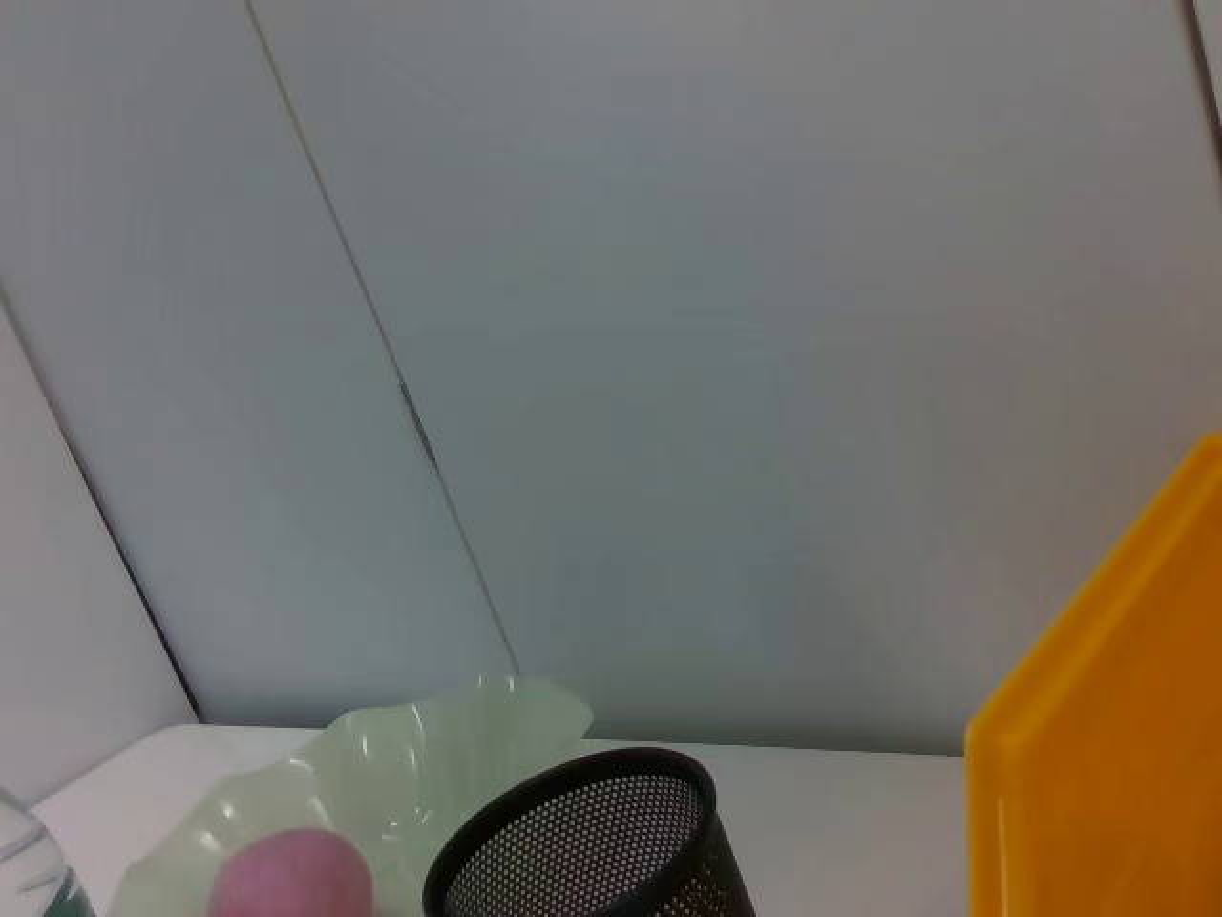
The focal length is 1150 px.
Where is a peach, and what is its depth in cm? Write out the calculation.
Pixel: (293, 881)
Edge pixels: (218, 872), (367, 872)
Span in the image = 367 − 218 = 149 px
Actual span ≈ 5.9 cm
Distance from the camera = focal length × actual span / span in the image = 1150 × 5.9 / 149 = 45.5 cm
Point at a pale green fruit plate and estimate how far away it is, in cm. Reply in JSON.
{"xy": [449, 755], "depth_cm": 58.3}
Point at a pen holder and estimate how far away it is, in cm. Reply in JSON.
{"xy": [594, 841], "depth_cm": 35.3}
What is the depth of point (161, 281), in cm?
71.6
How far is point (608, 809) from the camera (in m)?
0.352
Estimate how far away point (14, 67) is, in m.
0.722
